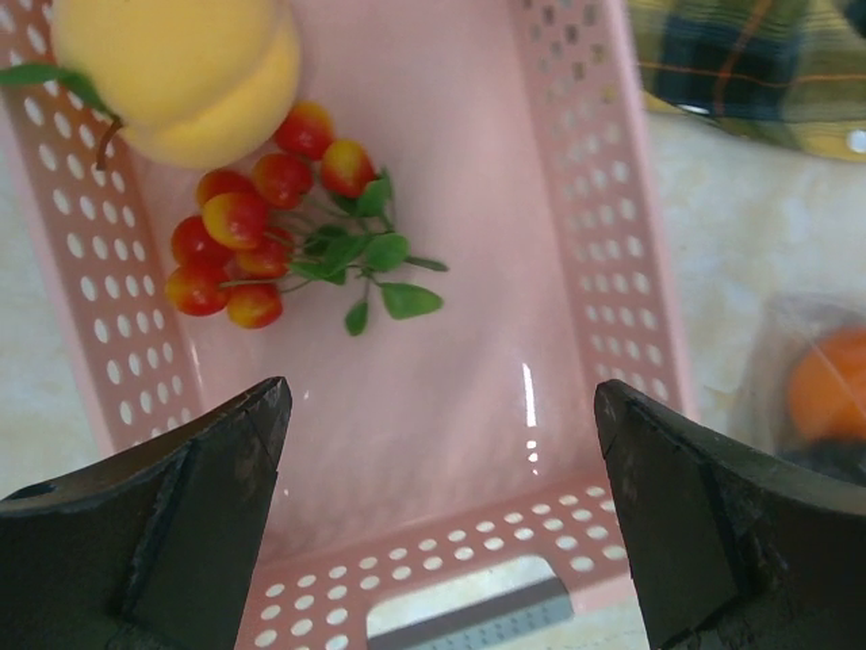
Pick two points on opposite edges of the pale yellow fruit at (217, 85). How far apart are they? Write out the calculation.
Physical span ≈ 6.8 cm
Endpoints: (91, 85), (297, 85)
Apparent span = 297 − 91 = 206 px
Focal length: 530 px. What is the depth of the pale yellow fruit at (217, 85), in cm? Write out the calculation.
Distance from the camera = focal length × physical span ÷ apparent span = 530 × 6.8 ÷ 206 = 17.5 cm
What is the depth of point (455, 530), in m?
0.261
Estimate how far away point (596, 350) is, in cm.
26.1
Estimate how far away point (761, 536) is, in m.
0.073
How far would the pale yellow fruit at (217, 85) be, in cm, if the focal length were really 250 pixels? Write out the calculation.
Distance from the camera = focal length × physical span ÷ apparent span = 250 × 6.8 ÷ 206 = 8.3 cm
